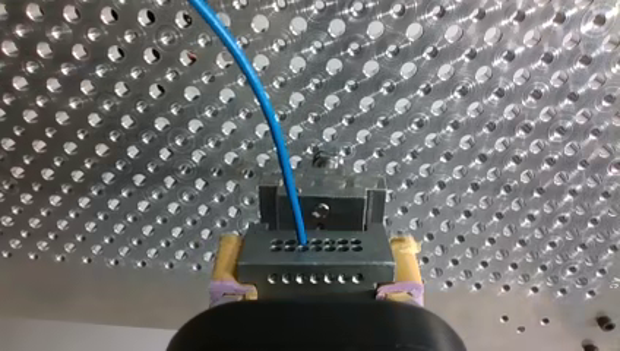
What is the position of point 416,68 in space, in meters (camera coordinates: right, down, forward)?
(0.056, -0.064, 0.236)

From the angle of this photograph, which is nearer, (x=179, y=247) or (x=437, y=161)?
(x=437, y=161)

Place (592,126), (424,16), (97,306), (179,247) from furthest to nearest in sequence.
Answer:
1. (97,306)
2. (179,247)
3. (592,126)
4. (424,16)

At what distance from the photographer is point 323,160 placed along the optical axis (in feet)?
0.862

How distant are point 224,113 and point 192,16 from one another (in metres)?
0.054

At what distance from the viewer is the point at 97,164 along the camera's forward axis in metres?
0.280

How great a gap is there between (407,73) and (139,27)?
14.5 centimetres

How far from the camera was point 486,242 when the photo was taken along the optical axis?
0.292 meters

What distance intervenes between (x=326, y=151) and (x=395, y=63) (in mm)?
64

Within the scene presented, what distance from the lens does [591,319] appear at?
32.1 centimetres

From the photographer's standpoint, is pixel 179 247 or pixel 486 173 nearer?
pixel 486 173

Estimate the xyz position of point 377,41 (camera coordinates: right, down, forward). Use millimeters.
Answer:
(34, -76, 230)

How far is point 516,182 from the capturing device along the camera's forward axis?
0.878ft

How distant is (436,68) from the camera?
235 millimetres

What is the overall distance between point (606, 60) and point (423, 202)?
12.2 cm

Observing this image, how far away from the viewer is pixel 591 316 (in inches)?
12.56

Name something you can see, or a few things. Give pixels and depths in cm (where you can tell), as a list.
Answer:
- thin blue cable (269,116)
- small grey metal holder (322,201)
- perforated metal counter (474,110): 24.6 cm

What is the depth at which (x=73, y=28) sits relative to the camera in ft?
0.776
